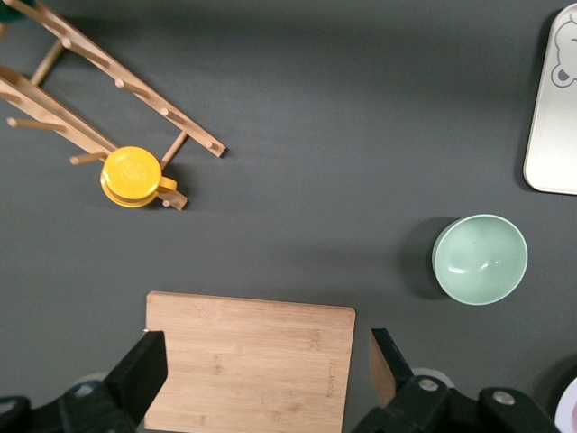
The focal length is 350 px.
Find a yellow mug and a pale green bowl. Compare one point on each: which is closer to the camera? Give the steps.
Yellow mug: pixel (132, 179), depth ≈ 43.1 cm
Pale green bowl: pixel (480, 253), depth ≈ 53.8 cm
Compare the depths: 43.1 < 53.8
Answer: yellow mug
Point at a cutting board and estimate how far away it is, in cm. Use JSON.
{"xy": [257, 365], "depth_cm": 56.3}
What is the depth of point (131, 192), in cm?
42.9
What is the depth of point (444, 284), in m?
0.520
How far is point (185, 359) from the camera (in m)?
0.563
